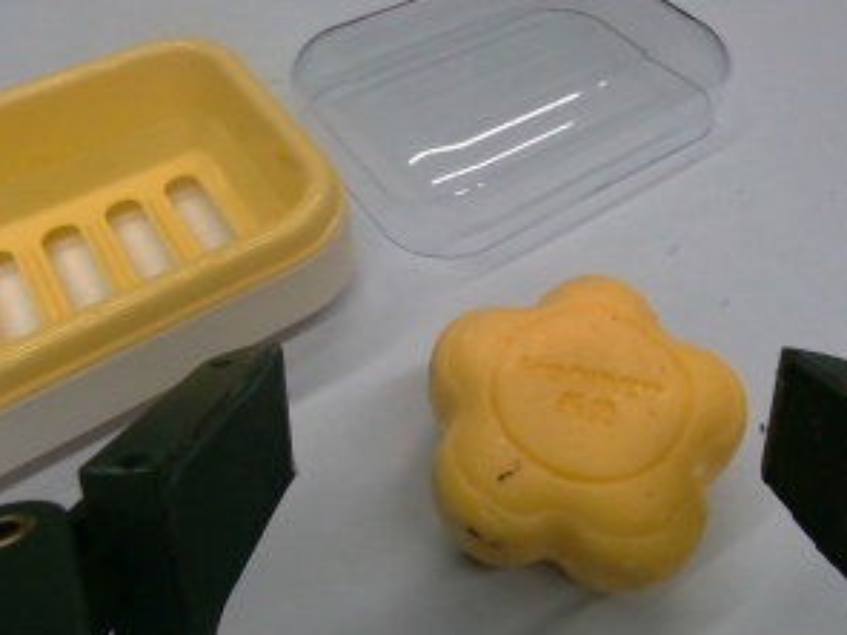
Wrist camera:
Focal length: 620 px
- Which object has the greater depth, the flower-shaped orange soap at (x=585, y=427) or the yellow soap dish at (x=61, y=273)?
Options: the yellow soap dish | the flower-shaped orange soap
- the yellow soap dish
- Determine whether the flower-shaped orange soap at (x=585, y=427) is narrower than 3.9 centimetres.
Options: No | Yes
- No
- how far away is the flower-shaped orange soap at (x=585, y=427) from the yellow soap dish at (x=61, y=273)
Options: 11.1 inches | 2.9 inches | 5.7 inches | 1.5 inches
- 5.7 inches
